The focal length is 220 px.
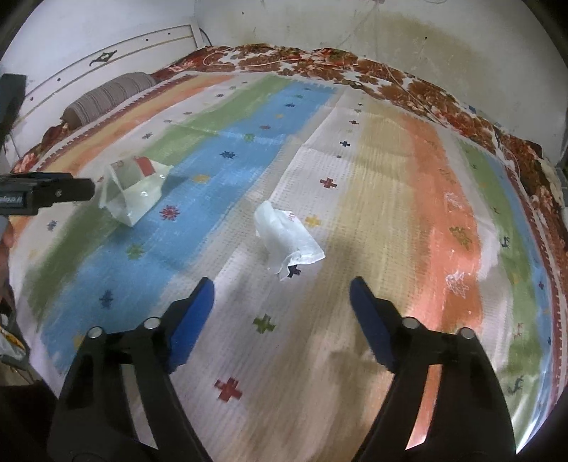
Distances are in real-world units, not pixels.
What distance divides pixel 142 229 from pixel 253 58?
889mm

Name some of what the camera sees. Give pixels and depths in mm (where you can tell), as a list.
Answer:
- stained white wall [390,31]
- crumpled white wrapper [286,236]: 173 mm

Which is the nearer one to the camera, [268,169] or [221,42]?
[268,169]

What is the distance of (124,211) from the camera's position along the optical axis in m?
0.193

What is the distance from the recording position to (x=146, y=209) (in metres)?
0.208

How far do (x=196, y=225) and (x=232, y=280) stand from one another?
7.3 centimetres

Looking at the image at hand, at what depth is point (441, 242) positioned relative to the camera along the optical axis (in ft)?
0.670

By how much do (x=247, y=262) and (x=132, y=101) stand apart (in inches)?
28.80

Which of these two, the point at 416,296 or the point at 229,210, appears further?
the point at 229,210

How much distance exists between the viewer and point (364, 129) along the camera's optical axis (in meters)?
0.366

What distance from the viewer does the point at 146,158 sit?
20.0 cm

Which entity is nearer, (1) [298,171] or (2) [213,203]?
(2) [213,203]

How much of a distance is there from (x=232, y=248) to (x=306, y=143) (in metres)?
0.205

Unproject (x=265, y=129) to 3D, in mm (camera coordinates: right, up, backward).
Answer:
(-28, 159, -342)

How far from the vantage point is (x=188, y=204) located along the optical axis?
8.96 inches

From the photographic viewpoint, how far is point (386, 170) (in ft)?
0.924

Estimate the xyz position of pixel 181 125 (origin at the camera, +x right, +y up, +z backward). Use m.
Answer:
(-0.190, 0.189, -0.354)

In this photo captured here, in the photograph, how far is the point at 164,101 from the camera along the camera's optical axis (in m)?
0.471
